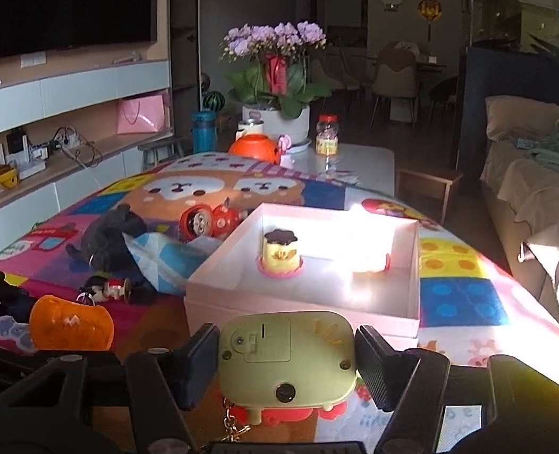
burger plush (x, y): Burger plush not found
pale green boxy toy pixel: (289, 345)
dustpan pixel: Can't see any dustpan
